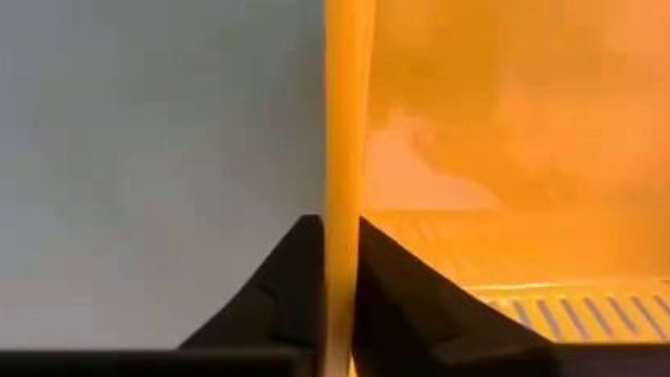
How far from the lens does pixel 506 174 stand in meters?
0.143

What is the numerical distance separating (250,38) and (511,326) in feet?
0.271

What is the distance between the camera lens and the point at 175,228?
0.462 feet

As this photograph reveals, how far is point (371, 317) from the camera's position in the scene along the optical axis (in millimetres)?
82

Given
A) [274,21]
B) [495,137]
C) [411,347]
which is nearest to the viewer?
[411,347]

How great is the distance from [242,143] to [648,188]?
0.113 meters

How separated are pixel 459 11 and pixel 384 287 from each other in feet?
0.243

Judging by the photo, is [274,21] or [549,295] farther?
[549,295]

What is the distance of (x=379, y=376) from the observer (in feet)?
0.267

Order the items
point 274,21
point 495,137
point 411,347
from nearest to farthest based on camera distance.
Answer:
point 411,347
point 274,21
point 495,137

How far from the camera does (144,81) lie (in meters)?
0.120

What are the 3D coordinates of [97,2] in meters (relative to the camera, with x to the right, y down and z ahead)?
(-0.053, -0.042, 0.110)

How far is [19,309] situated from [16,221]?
32 mm

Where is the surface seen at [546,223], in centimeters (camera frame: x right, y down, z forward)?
(5.9, 1.0, 15.1)

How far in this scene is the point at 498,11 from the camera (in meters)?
0.123

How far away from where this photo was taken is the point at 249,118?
4.98 inches

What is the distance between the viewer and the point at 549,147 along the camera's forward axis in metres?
0.141

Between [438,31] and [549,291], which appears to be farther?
[549,291]

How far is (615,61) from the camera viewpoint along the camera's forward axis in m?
0.132

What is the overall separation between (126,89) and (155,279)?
0.058m

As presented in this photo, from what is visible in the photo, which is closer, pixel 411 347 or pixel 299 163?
pixel 411 347

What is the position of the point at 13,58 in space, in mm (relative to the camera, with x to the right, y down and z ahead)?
(-76, -31, 114)
